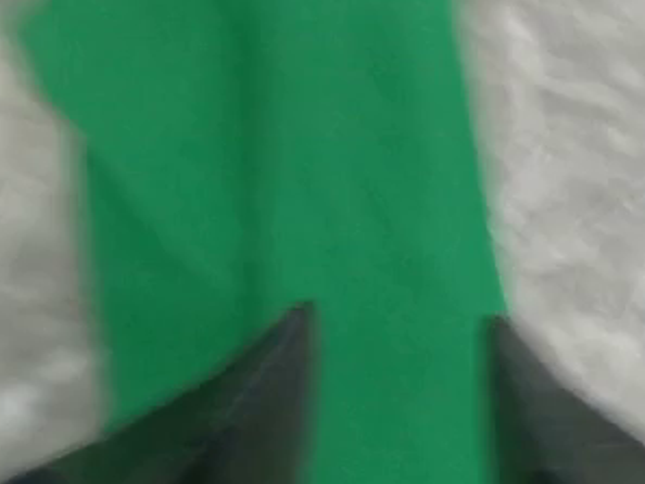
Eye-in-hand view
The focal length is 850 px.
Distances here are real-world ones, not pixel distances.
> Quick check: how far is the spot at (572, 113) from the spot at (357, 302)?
The distance is about 15.1 centimeters.
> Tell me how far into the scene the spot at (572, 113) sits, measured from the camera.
It's roughly 41.5 centimeters from the lens.
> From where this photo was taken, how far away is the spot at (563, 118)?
It's roughly 41.3 centimeters from the lens.
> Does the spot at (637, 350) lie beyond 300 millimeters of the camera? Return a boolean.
True
